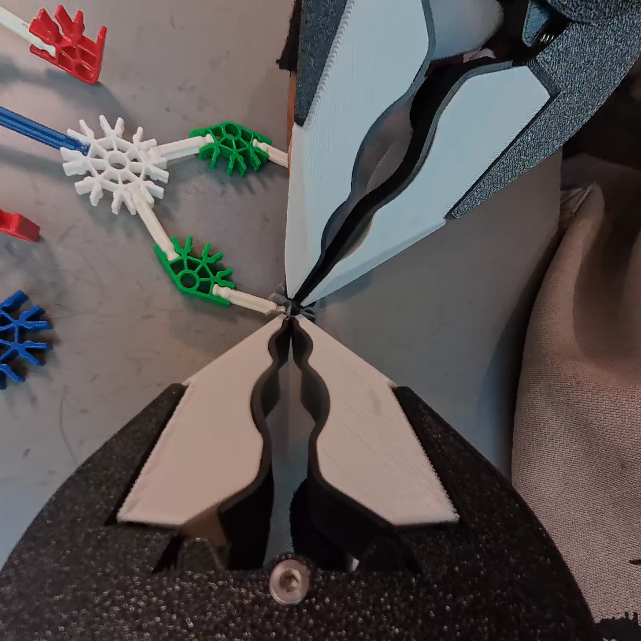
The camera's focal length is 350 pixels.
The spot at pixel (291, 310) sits 16 cm from the camera.
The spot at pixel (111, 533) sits 6 cm from the camera.
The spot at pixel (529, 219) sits 25 cm from the camera.
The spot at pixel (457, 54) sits 14 cm from the camera.
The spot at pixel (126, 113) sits 16 cm from the camera.
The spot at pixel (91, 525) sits 6 cm from the camera.
